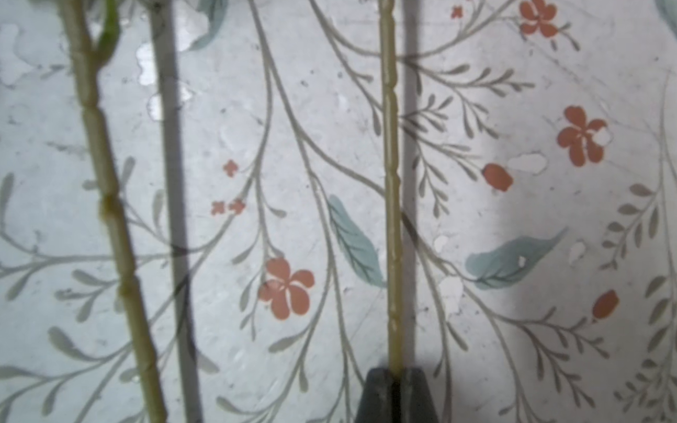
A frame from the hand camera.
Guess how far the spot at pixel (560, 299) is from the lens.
9.8 centimeters
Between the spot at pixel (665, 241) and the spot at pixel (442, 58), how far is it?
8.8 centimeters
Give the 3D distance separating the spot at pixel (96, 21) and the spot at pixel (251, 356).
9.3 centimeters
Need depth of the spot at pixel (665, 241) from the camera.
9.5 centimeters
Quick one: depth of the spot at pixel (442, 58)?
9.7 centimeters
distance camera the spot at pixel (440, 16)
9.7 centimeters
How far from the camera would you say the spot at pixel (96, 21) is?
10.2 centimeters
